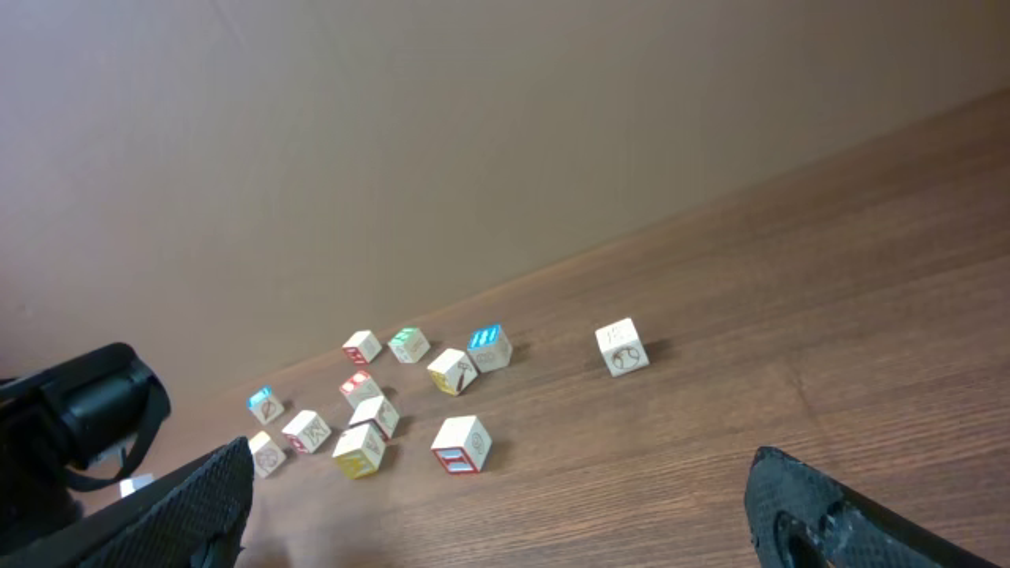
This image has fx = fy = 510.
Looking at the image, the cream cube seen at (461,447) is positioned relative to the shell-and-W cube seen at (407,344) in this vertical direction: down.
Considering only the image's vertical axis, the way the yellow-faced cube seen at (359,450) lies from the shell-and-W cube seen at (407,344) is down.
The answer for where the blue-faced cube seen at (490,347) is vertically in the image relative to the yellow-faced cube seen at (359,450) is up.
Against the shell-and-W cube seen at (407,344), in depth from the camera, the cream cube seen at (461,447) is closer.
